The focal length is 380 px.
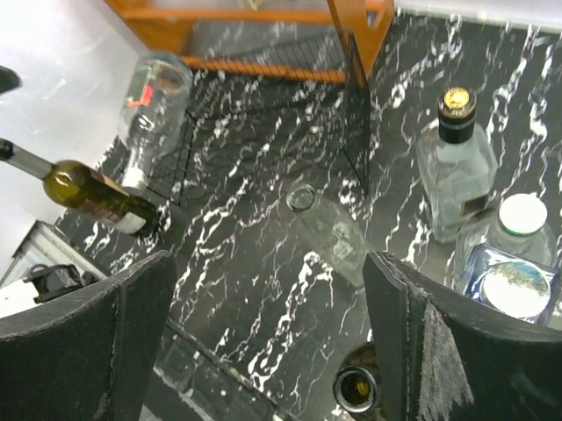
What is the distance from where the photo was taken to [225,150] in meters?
0.746

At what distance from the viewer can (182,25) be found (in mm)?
895

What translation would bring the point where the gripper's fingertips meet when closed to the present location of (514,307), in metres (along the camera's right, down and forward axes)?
(0.133, 0.035, 0.056)

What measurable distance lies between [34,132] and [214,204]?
41.9 cm

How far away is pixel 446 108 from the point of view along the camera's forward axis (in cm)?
29.8

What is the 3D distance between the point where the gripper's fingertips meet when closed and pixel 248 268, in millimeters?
491

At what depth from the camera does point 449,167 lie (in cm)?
35.6

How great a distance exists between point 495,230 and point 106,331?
0.322m

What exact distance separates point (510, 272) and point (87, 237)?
79.6cm

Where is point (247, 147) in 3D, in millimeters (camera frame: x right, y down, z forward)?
(-64, -119, 728)

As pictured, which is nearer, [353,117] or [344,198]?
[344,198]

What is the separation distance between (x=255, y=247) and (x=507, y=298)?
467 millimetres

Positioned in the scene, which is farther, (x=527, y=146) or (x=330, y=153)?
(x=330, y=153)

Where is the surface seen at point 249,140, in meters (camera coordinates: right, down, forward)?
(-0.059, -0.133, 0.732)

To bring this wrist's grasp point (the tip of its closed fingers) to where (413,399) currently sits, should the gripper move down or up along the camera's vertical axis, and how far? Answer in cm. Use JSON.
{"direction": "down", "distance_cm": 2.8}

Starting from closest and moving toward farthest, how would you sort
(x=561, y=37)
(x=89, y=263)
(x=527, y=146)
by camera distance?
1. (x=527, y=146)
2. (x=561, y=37)
3. (x=89, y=263)

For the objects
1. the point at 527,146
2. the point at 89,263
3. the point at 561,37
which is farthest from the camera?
the point at 89,263

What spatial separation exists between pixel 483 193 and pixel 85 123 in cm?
82.4

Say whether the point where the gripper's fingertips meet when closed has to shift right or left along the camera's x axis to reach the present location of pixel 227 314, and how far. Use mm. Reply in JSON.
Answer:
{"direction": "left", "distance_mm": 81}

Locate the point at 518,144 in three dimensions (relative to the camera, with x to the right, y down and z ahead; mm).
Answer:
(345, -96, 540)

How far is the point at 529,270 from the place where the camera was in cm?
21.1

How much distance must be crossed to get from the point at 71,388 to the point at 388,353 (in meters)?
0.084

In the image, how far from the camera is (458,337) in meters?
0.068

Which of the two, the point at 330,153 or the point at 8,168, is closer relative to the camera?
the point at 330,153

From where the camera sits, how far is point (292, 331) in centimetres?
56.5

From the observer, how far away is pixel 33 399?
0.221ft

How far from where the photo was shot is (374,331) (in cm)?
13.3
